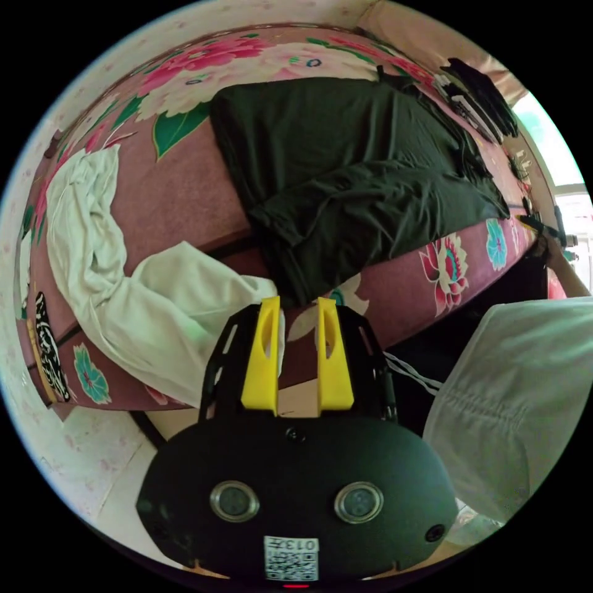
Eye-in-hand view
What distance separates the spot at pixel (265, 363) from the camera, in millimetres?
76

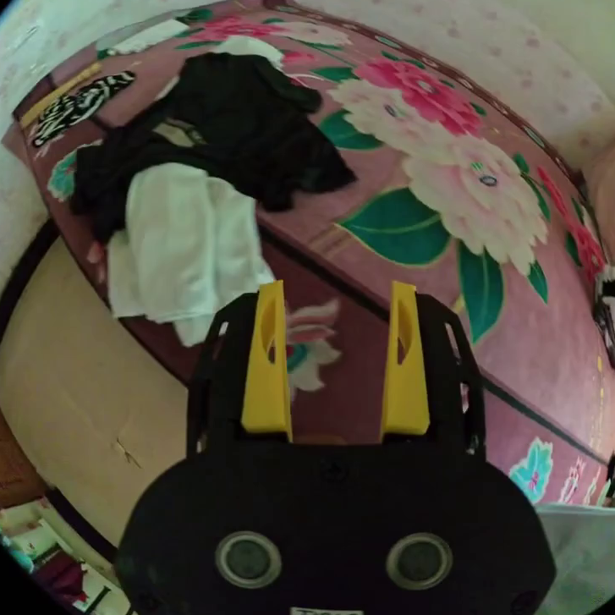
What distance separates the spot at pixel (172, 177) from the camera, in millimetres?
236

